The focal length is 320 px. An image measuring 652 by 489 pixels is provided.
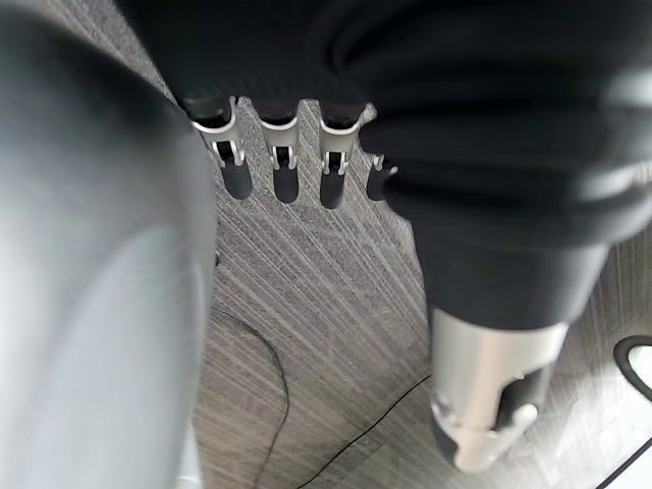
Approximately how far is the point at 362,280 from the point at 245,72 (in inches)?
31.12

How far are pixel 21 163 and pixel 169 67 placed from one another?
0.059 metres

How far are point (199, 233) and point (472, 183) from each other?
135 millimetres

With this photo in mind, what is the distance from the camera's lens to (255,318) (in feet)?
2.596

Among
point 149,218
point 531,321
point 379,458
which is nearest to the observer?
point 531,321

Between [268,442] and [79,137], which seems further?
[268,442]

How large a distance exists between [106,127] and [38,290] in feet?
0.196

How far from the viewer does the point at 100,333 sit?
11.7 centimetres

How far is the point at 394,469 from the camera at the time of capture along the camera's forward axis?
4.251 feet

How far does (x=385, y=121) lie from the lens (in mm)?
62

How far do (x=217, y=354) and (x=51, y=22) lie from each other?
776 mm

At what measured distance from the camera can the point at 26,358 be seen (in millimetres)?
99

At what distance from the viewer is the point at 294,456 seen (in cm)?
104.1

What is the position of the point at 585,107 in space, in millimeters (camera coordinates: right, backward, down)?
(32, -39, -19)

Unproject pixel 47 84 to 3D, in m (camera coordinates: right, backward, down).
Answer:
(-0.091, -0.101, -0.058)

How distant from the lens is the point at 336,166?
0.153m

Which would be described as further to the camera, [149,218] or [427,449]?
[427,449]

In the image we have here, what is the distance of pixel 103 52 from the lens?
11.8cm

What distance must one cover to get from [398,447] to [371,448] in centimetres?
13.7

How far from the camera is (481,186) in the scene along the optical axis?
0.161 ft

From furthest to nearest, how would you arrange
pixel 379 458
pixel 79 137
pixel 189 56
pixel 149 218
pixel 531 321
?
pixel 379 458 > pixel 149 218 > pixel 79 137 > pixel 189 56 > pixel 531 321

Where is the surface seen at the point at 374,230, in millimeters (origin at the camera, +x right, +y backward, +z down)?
(110, -807, -83)
